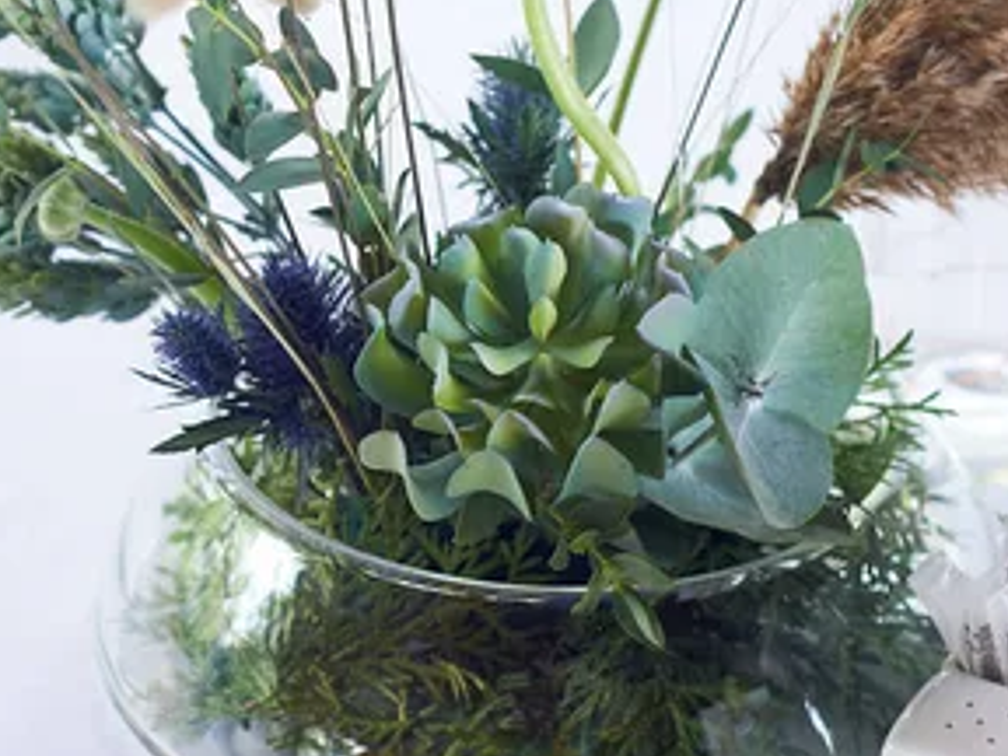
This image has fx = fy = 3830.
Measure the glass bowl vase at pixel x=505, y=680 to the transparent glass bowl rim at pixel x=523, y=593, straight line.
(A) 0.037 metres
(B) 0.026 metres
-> (A) 0.037 metres
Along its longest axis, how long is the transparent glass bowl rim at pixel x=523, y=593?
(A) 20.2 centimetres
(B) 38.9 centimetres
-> (A) 20.2 centimetres
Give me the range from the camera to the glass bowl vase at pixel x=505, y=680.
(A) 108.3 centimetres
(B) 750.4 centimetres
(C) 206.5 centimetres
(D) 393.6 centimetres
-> (A) 108.3 centimetres
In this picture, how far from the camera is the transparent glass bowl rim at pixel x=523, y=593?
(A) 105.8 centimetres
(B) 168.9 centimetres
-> (A) 105.8 centimetres
